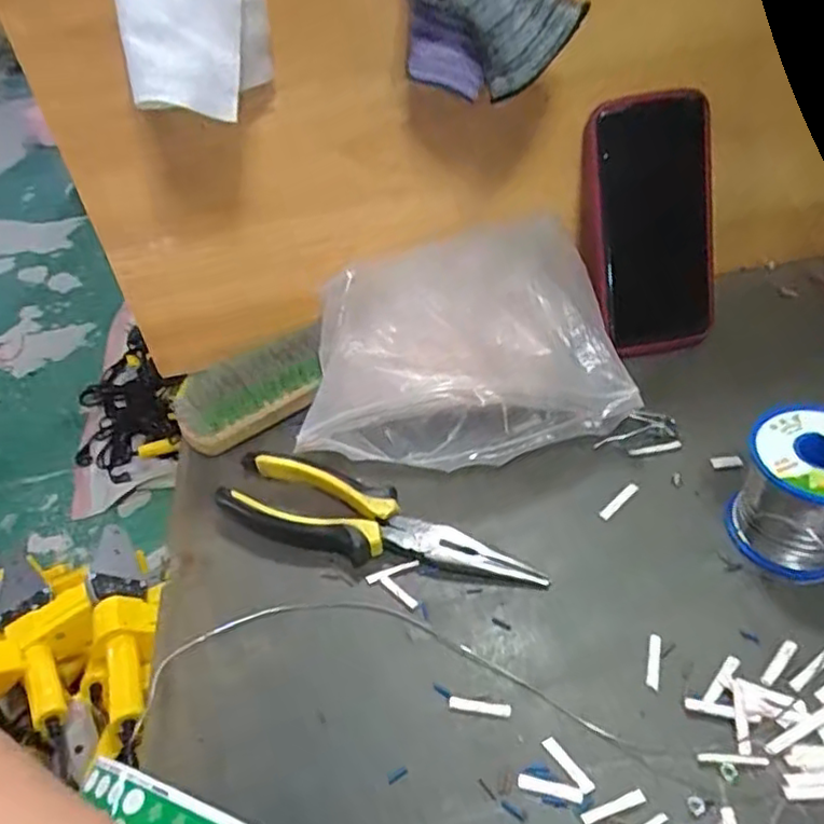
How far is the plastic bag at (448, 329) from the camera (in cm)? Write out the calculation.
Opposite edges: (310, 405), (642, 405)
Actual span across the view ≈ 21.9 cm
Span in the image = 642 - 310 = 332 px
Focal length ≈ 690 px
Depth = focal length * actual span / span in the image = 690 * 21.9 / 332 = 45.5 cm
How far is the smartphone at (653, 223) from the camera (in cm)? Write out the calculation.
Opposite edges: (645, 93), (650, 353)
Actual span across the view ≈ 18.0 cm
Span in the image = sqrt((650 - 645)^2 + (353 - 93)^2) = 260 px
Depth = focal length * actual span / span in the image = 690 * 18.0 / 260 = 47.8 cm
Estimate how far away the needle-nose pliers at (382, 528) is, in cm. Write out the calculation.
Opposite edges: (228, 488), (545, 587)
Actual span across the view ≈ 18.9 cm
Span in the image = sqrt((545 - 228)^2 + (587 - 488)^2) = 332 px
Depth = focal length * actual span / span in the image = 690 * 18.9 / 332 = 39.3 cm
